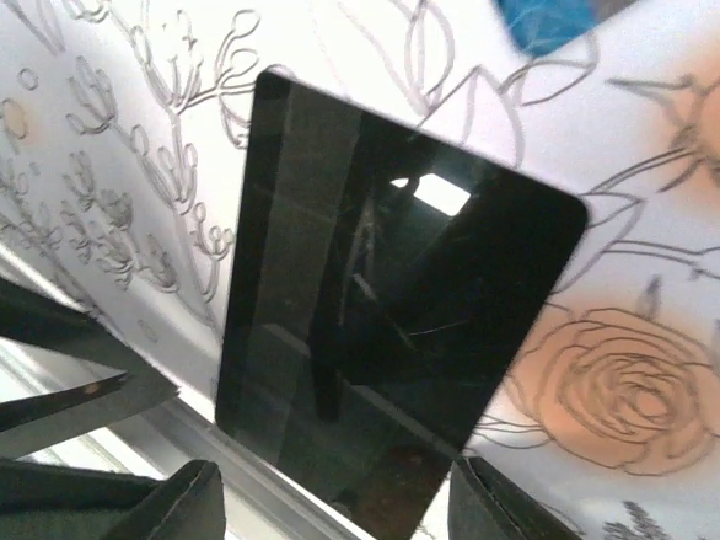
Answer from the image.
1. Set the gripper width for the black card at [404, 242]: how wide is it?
54 mm.
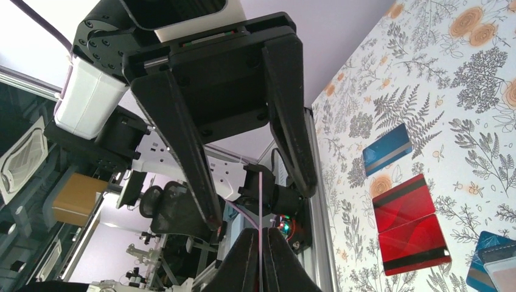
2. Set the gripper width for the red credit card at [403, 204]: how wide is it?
51 mm.
